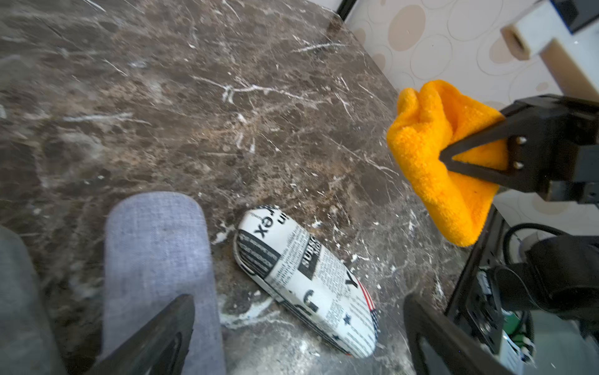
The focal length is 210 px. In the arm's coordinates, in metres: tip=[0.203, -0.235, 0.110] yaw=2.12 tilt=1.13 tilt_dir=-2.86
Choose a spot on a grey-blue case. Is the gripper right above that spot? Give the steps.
Grey-blue case: pixel (156, 253)
Going straight down, the gripper lands at: (236, 319)
Error right in the picture: about -0.066 m
Error up in the picture: about 0.031 m
Picture right, in the arm's axes = (cos(yaw), sin(yaw)) = (cos(2.12), sin(2.12)) = (-0.522, 0.853)
Picture up, in the arm's axes = (-sin(yaw), cos(yaw)) = (-0.853, -0.522)
Move = error right * picture right + error up * picture up = -0.066 * (-0.522, 0.853) + 0.031 * (-0.853, -0.522) = (0.008, -0.072) m
Goal = tip + move = (0.203, -0.235) + (0.008, -0.072) = (0.211, -0.307) m
Distance to move = sqrt(0.008^2 + (-0.072)^2) = 0.072 m
Lined up (within 0.02 m)? 0.072 >= 0.02, so no
